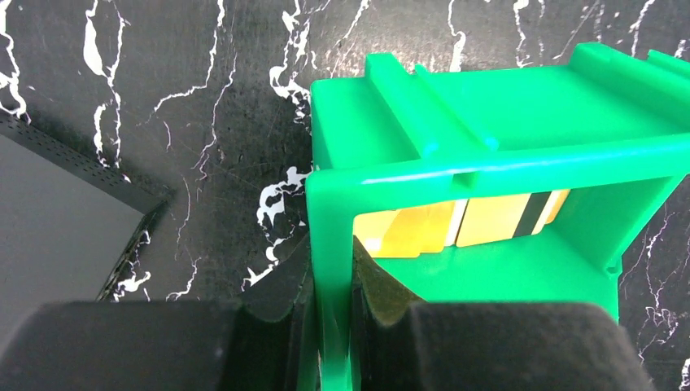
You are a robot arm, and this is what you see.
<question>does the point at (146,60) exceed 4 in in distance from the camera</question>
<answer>Yep</answer>
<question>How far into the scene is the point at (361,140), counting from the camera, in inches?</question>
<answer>Approximately 4.0 in.</answer>
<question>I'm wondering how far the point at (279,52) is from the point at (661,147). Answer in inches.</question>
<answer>Close to 6.7 in.</answer>
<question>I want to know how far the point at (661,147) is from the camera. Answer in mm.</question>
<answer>Looks like 83 mm.</answer>
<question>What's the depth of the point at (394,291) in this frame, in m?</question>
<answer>It's roughly 0.085 m from the lens.</answer>
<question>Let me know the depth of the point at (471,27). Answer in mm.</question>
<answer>Roughly 195 mm.</answer>
